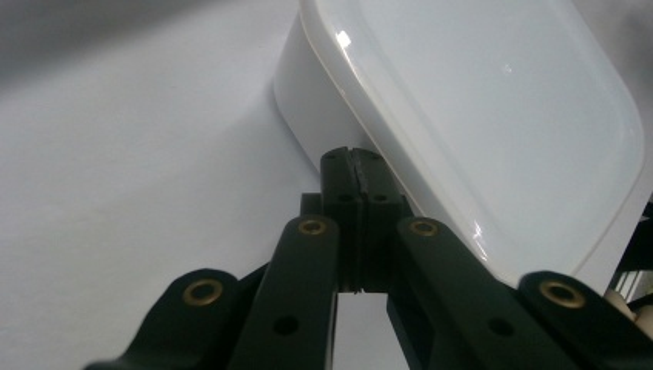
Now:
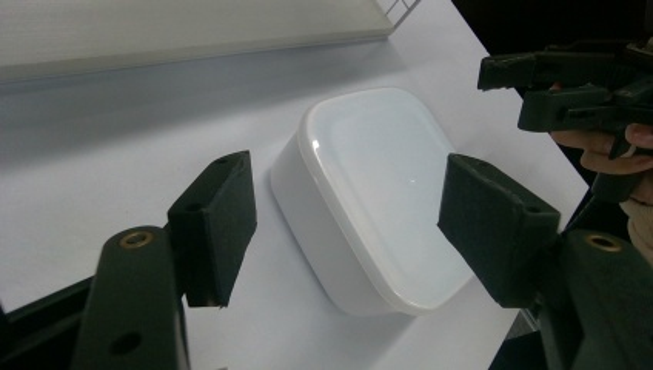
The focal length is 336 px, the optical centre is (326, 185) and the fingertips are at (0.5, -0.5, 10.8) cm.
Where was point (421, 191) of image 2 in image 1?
[520, 84]
